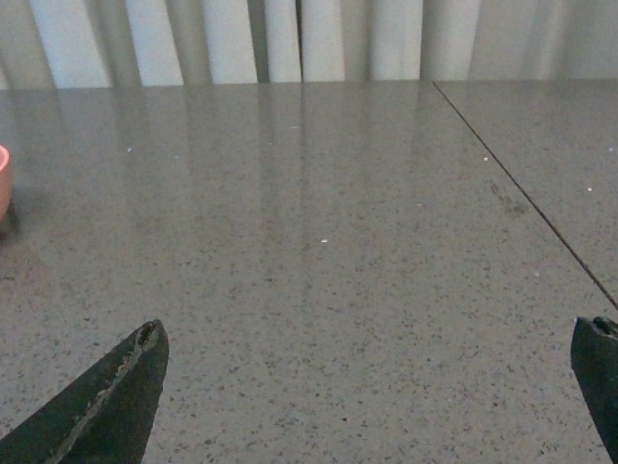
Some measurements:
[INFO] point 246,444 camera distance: 8.6in
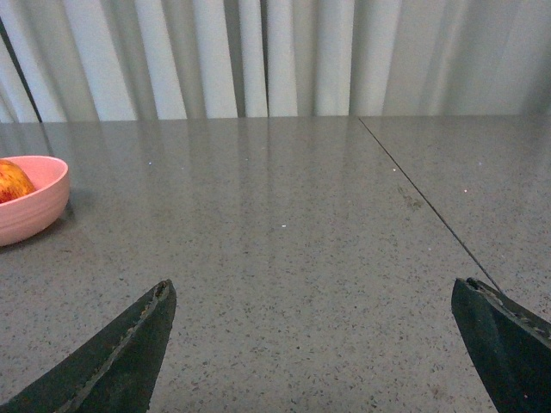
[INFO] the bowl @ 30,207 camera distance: 11.8in
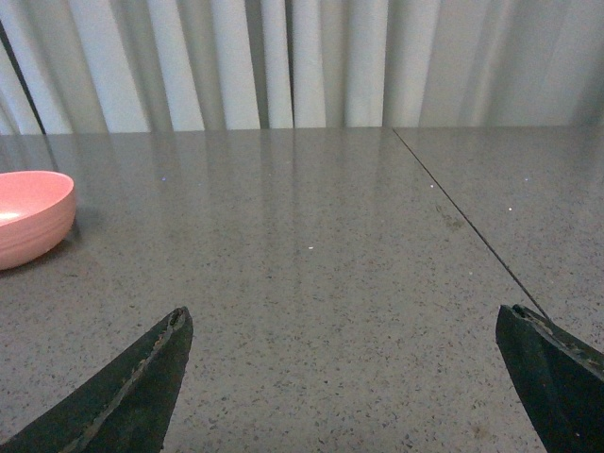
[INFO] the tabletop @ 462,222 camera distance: 15.7in
